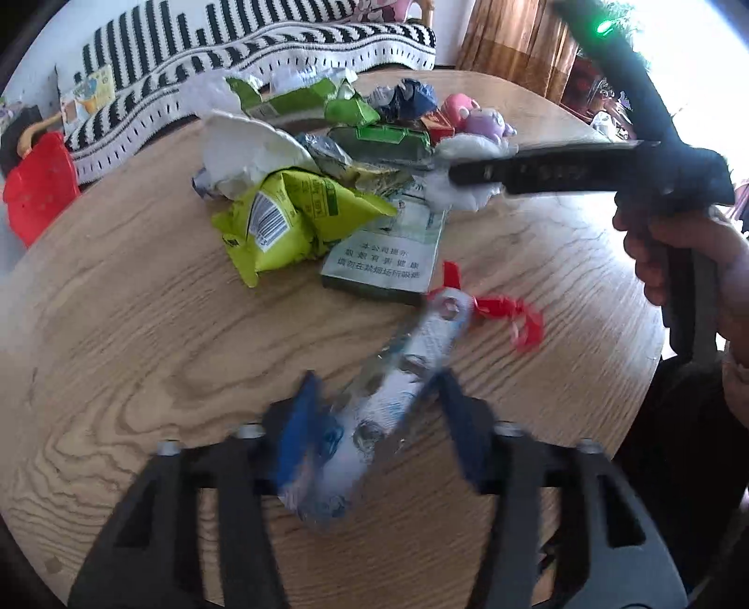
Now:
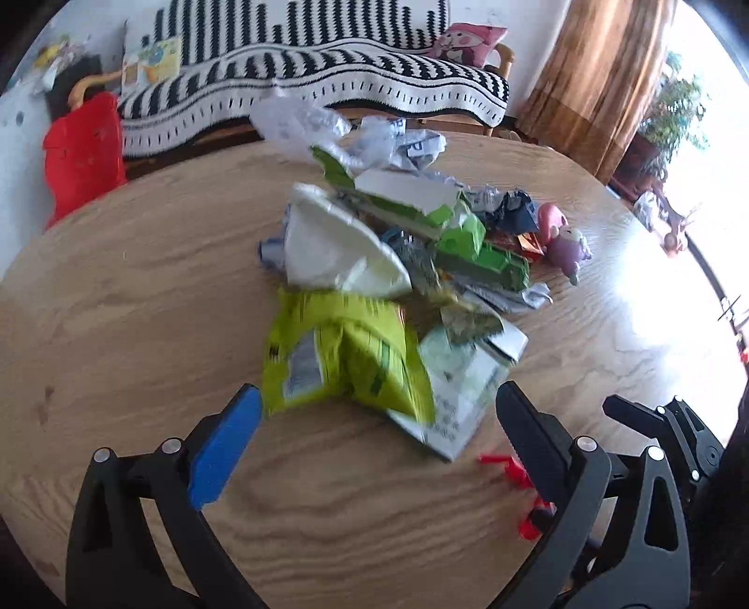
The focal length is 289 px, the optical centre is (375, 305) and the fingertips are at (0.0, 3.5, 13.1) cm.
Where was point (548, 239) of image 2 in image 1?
[459, 120]
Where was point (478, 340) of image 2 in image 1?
[394, 197]
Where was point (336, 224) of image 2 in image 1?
[238, 125]
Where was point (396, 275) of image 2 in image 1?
[295, 151]
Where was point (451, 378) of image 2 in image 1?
[389, 230]
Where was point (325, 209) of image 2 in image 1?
[228, 117]
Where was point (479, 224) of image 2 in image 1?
[370, 108]
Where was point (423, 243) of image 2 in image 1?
[325, 135]
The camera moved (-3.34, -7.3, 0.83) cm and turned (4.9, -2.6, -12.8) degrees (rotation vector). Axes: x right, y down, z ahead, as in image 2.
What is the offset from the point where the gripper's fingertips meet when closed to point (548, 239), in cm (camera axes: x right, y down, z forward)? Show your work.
Match in image 1: (459, 120)
Lens distortion: too large to triangulate
Estimated depth ≈ 22.5 cm
Right of the camera ≈ 15.8 cm
Down from the camera ≈ -6.0 cm
Offset = (right, down, depth) − fingertips = (15.8, -6.0, 22.5) − (0.0, 3.5, 13.1) = (15.8, -9.5, 9.4) cm
Between the fingers? no
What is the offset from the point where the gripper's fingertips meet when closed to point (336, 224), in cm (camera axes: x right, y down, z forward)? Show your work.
Match in image 1: (238, 125)
Lens distortion: too large to triangulate
Estimated depth ≈ 14.3 cm
Right of the camera ≈ -2.0 cm
Down from the camera ≈ -4.2 cm
Offset = (right, down, depth) − fingertips = (-2.0, -4.2, 14.3) − (0.0, 3.5, 13.1) = (-2.0, -7.7, 1.2) cm
Between the fingers? no
